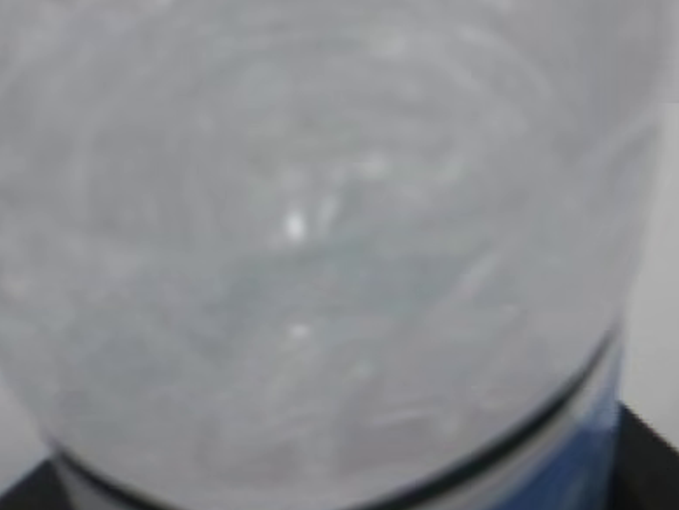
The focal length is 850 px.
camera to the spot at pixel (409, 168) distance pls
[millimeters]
374 mm
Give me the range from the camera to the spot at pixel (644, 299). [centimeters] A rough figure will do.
34 cm
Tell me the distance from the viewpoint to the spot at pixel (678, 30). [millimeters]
432 mm
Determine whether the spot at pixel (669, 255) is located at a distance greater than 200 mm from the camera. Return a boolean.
True
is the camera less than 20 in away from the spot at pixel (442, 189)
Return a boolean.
True
